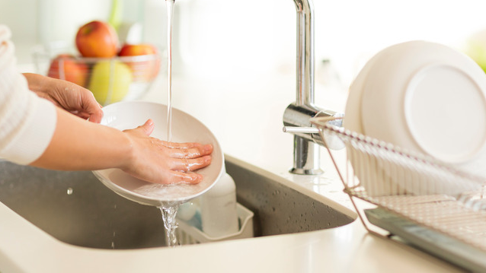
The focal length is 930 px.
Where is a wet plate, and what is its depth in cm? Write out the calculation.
Position in the image: (179, 134)
Edge pixels: (104, 107), (208, 189)
Size in pixels = √((208 - 104)² + (189 - 107)²) = 132 px
Real size ≈ 19.5 cm
Depth = focal length · real size / size in pixels = 930 · 19.5 / 132 = 137.4 cm
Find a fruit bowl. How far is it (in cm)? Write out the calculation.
Position in the image: (99, 71)
Edge pixels: (33, 59), (152, 82)
Size in pixels = √((152 - 33)² + (82 - 59)²) = 121 px
Real size ≈ 24.4 cm
Depth = focal length · real size / size in pixels = 930 · 24.4 / 121 = 187.5 cm
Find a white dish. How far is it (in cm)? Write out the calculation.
Position in the image: (356, 125)
Edge pixels: (366, 61), (371, 194)
Size in pixels = √((371 - 366)² + (194 - 61)²) = 133 px
Real size ≈ 16.7 cm
Depth = focal length · real size / size in pixels = 930 · 16.7 / 133 = 116.8 cm
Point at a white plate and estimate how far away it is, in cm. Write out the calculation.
Position in the image: (432, 112)
Edge pixels: (383, 50), (484, 179)
Size in pixels = √((484 - 383)² + (179 - 50)²) = 164 px
Real size ≈ 20.6 cm
Depth = focal length · real size / size in pixels = 930 · 20.6 / 164 = 116.8 cm
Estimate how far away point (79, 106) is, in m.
1.382
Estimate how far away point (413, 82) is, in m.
1.166
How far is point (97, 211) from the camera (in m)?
1.584
